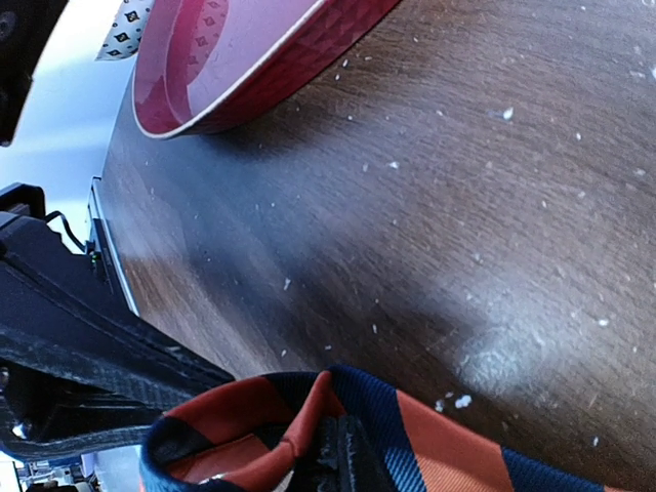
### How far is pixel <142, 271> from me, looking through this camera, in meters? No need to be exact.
0.23 meters.

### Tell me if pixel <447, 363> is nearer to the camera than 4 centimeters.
No.

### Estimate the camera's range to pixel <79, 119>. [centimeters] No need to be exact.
37 centimeters.

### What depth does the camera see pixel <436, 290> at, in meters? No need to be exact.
0.08 meters.

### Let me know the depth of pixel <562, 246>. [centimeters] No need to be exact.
6 centimeters.

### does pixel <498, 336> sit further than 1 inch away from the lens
Yes.

